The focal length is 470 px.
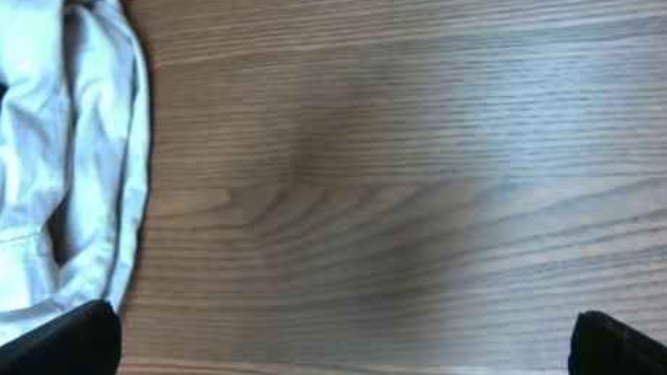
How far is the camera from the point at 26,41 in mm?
259

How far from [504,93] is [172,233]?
242 millimetres

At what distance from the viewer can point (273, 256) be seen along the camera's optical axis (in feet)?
1.07

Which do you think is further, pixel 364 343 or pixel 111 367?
pixel 364 343

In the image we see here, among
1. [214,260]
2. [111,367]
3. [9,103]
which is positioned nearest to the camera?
[111,367]

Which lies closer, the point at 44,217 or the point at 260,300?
the point at 44,217

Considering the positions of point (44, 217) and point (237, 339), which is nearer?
point (44, 217)

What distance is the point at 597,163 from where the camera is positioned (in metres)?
0.27

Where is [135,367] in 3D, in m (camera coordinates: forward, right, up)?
(0.360, -0.146, -0.132)

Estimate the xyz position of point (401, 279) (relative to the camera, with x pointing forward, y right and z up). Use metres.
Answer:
(0.309, 0.045, -0.059)

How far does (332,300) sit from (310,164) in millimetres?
92

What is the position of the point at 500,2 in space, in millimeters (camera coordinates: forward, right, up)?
(273, 100, 111)

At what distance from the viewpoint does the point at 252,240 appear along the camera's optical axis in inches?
12.88

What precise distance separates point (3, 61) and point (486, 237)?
29.7 centimetres

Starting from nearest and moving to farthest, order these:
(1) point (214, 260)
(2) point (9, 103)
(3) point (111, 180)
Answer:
1. (2) point (9, 103)
2. (3) point (111, 180)
3. (1) point (214, 260)

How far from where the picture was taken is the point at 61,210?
0.999 ft

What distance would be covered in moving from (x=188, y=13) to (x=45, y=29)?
3.48 inches

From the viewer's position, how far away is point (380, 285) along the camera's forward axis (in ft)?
1.02

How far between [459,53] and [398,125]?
0.190 ft

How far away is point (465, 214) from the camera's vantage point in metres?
0.29

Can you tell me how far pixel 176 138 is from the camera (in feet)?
1.08

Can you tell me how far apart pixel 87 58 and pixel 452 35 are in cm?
22.4

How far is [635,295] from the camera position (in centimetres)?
27.9
